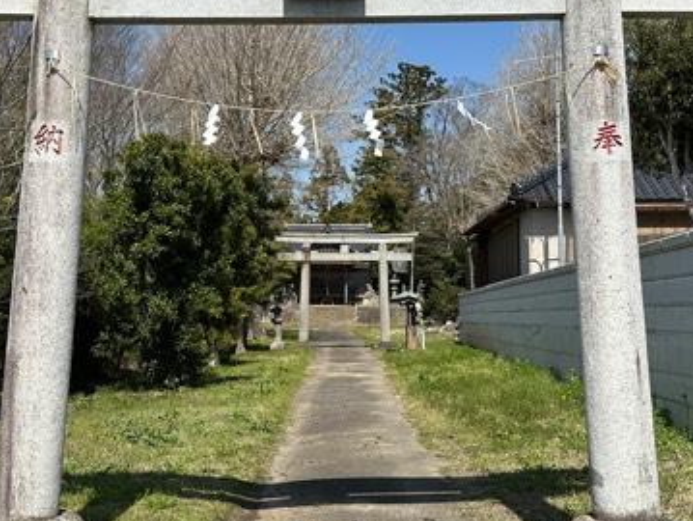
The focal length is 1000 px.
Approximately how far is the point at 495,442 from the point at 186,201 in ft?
32.2

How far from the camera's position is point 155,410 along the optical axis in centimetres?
1559

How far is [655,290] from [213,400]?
819 centimetres

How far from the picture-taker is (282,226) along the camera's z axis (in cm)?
3524

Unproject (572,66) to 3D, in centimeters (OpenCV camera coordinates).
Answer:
(140, -120, 616)

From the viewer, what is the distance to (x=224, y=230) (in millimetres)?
20679

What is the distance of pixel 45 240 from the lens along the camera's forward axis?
6.04 meters

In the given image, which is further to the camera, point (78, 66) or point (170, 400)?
point (170, 400)

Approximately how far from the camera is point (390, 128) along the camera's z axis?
165 feet

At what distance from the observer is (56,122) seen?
6.12m

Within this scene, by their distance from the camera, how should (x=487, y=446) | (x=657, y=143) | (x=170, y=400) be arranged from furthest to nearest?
(x=657, y=143) > (x=170, y=400) > (x=487, y=446)

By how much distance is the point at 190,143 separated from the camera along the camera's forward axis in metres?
20.4

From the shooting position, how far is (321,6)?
6.32 meters

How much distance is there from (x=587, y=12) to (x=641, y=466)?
2752 millimetres

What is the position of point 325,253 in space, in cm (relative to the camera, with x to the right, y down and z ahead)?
(-76, -25, 3557)

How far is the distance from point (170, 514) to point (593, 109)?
14.2 feet

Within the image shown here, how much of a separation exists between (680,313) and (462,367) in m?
11.1

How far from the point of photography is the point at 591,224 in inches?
235

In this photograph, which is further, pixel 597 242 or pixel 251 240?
pixel 251 240

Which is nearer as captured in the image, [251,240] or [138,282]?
[138,282]

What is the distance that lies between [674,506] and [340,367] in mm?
18602

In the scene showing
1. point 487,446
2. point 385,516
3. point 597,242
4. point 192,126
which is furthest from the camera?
point 192,126

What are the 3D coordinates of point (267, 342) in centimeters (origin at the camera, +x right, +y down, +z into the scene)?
(-306, 316, 3857)
